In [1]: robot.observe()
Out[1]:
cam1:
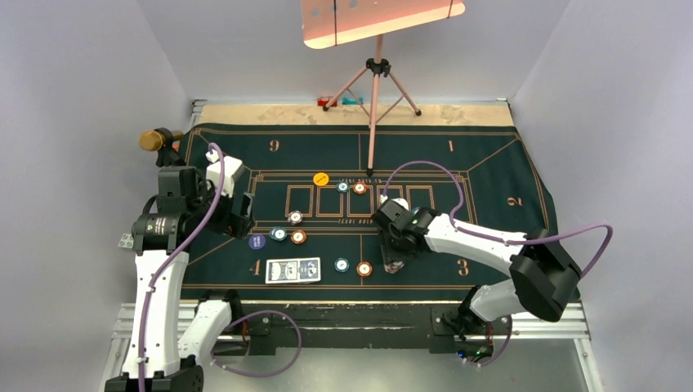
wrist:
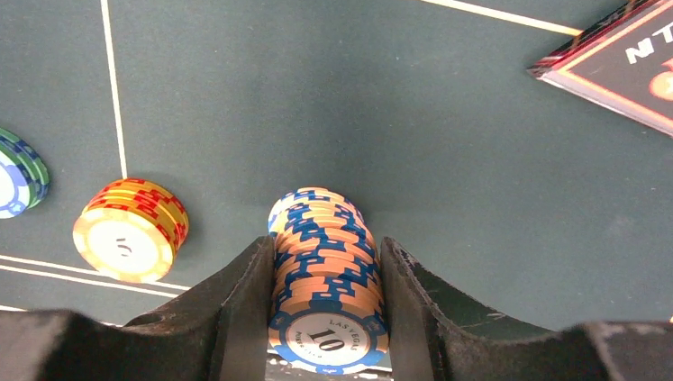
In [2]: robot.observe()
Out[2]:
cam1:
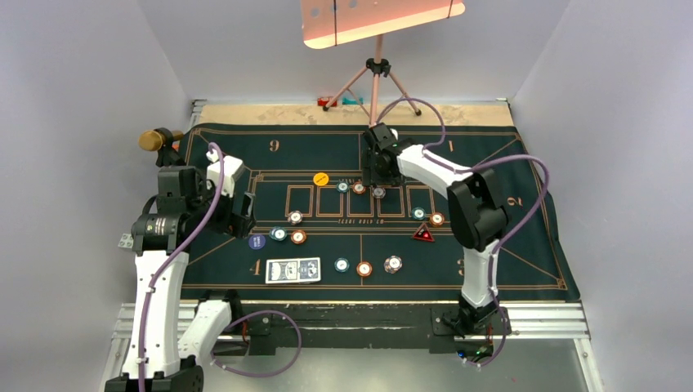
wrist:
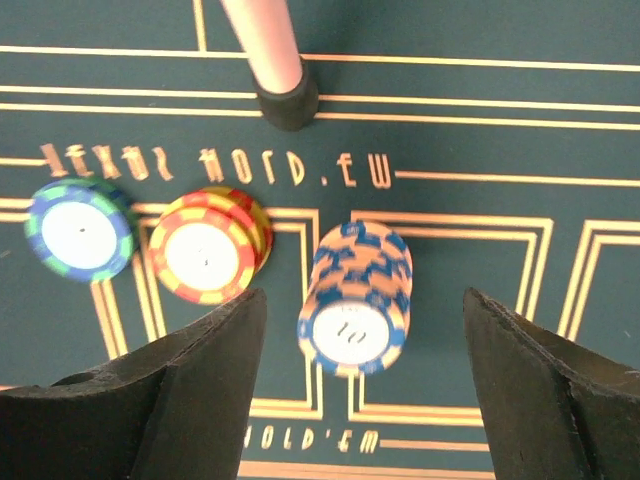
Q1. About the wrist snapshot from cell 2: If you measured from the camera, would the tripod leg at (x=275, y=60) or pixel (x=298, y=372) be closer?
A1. the tripod leg at (x=275, y=60)

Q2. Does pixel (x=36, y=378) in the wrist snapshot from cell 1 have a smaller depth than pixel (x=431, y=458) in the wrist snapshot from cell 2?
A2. yep

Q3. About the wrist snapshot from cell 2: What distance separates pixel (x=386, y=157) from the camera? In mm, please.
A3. 159 millimetres

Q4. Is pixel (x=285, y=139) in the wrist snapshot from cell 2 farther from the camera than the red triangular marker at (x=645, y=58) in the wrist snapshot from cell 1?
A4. yep

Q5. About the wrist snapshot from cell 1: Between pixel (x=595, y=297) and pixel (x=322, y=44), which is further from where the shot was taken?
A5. pixel (x=595, y=297)

